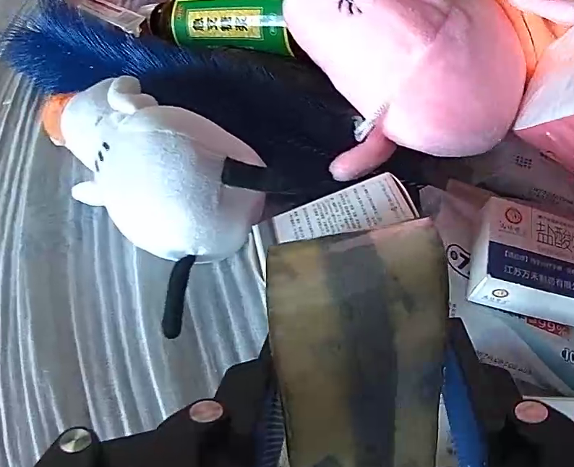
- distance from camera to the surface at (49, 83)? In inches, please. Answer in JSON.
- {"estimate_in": 10.6}
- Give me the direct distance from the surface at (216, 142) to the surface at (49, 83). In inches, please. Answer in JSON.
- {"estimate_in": 7.3}
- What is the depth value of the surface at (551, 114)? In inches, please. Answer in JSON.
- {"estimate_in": 4.8}
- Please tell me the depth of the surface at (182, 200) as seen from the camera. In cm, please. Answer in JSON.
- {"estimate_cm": 16.4}
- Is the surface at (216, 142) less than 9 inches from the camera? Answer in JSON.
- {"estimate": true}
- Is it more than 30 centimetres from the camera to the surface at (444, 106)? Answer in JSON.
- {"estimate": false}
